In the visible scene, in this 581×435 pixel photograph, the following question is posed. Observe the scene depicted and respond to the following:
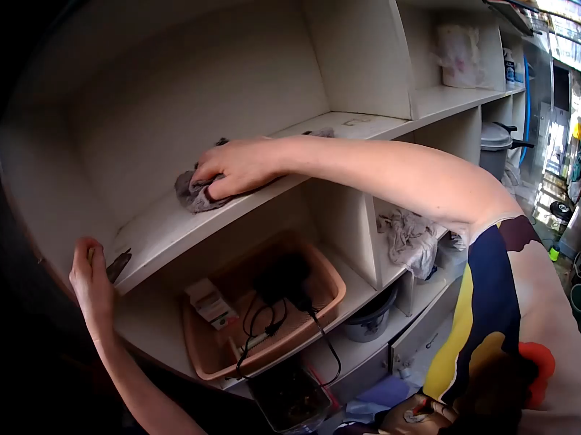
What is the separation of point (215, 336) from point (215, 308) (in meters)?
0.095

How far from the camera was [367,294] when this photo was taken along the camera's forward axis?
0.501 m

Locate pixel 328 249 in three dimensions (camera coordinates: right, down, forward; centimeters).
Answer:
(11.5, 10.0, 67.3)

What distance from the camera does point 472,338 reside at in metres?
0.131

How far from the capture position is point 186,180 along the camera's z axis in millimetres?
297

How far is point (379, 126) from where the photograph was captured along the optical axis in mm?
332

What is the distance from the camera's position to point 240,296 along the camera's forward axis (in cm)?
59.9

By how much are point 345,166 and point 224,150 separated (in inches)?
5.86

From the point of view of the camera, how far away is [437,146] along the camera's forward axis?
539 millimetres

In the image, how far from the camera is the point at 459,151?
1.655 feet

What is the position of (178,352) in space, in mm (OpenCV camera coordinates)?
(-261, 288, 383)

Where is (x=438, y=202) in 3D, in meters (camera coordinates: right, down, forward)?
(0.138, -0.015, 0.176)

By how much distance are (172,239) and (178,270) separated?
0.969ft

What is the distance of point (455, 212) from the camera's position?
170 mm

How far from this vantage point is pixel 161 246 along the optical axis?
249 mm
